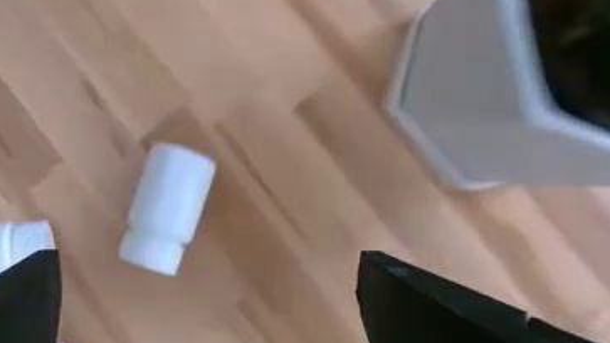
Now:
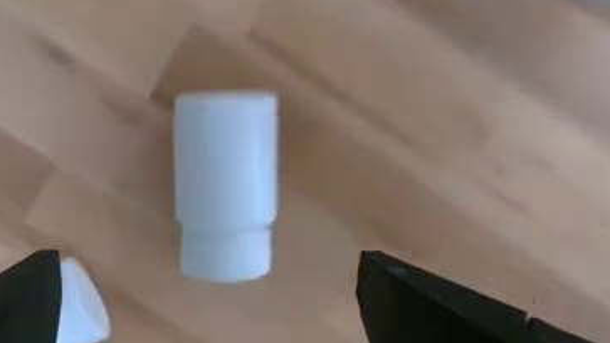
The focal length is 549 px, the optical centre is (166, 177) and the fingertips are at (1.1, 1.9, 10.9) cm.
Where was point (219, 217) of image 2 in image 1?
[154, 222]
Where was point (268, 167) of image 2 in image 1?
[197, 205]
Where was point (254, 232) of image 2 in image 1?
[174, 244]
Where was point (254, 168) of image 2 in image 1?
[188, 201]
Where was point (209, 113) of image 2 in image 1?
[172, 156]
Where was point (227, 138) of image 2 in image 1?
[176, 175]
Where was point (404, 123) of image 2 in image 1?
[296, 214]
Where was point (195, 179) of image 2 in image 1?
[148, 194]
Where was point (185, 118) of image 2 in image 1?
[156, 156]
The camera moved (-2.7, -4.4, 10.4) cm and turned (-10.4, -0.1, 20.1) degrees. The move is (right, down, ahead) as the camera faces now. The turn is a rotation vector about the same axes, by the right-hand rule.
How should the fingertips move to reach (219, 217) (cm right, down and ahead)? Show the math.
In image 1: (154, 222)
Lens distortion: small
Without the rotation = (154, 222) rotated by (10.4, 0.1, -20.1) degrees = (154, 125)
Parallax in y = 125 - 217 = -92 px
Pixels from centre = 125 - 177 = -52 px
Depth = (focal length · move down - pixels from centre · move ahead) / parallax = (549 · (-4.4) - (-52) · 10.4) / (-92) = (-2415.6 - (-540.8)) / (-92) = -1874.8 / (-92) = 20.4 cm
Right of the camera = (x - centre x) · depth / focal length = (219 - 166) · 20.4 / 549 = 2.0 cm
Down from the camera = (y - centre y) · depth / focal length = (217 - 177) · 20.4 / 549 = 1.5 cm
Offset = (right, down, depth) - fingertips = (2.0, 1.5, 20.4) - (1.1, 1.9, 10.9) = (0.9, -0.4, 9.5) cm
If I closed now, would that point be between the fingertips? no
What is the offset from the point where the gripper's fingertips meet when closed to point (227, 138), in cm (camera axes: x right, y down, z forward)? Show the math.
In image 1: (176, 175)
Lens distortion: small
Without the rotation = (176, 175) rotated by (10.4, 0.1, -20.1) degrees = (158, 73)
Parallax in x = 158 - 227 = -69 px
Pixels from centre = 158 - 166 = -8 px
Depth = (focal length · move right - pixels from centre · move ahead) / parallax = (549 · (-2.7) - (-8) · 10.4) / (-69) = (-1482.3 - (-83.2)) / (-69) = -1399.1 / (-69) = 20.3 cm
Right of the camera = (x - centre x) · depth / focal length = (227 - 166) · 20.3 / 549 = 2.3 cm
Down from the camera = (y - centre y) · depth / focal length = (138 - 177) · 20.3 / 549 = -1.4 cm
Offset = (right, down, depth) - fingertips = (2.3, -1.4, 20.3) - (1.1, 1.9, 10.9) = (1.2, -3.3, 9.4) cm
If I closed now, would that point be between the fingertips? no
